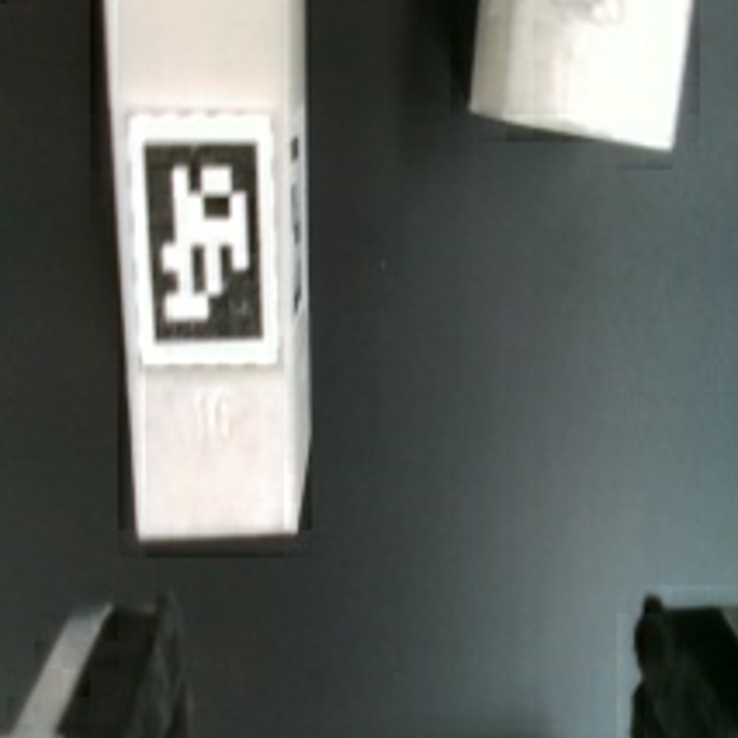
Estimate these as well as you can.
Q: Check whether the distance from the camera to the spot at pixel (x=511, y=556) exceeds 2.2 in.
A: yes
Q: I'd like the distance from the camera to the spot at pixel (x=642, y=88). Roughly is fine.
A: roughly 4 in
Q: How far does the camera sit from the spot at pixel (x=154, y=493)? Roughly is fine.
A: roughly 4 in
